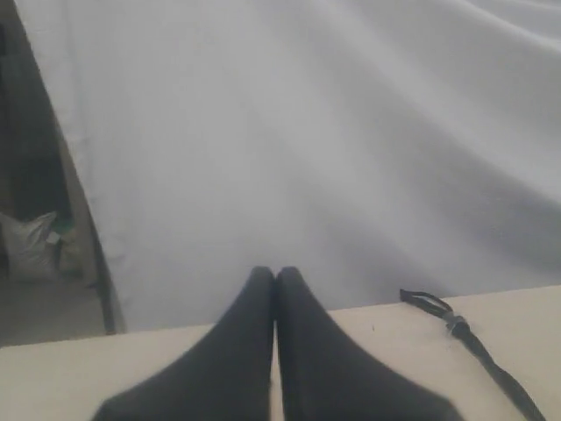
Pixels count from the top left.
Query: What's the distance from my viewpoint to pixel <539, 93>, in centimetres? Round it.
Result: 76 centimeters
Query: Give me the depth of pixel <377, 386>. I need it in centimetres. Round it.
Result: 6 centimeters
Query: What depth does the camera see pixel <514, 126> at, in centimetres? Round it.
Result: 78 centimeters
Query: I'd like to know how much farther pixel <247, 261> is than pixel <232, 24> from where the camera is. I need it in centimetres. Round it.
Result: 12 centimeters
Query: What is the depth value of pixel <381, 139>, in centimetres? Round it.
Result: 77 centimeters
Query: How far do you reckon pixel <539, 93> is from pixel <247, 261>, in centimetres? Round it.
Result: 60 centimeters
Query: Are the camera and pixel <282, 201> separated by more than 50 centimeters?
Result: Yes
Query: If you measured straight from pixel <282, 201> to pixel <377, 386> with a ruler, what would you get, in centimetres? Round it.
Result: 72 centimeters
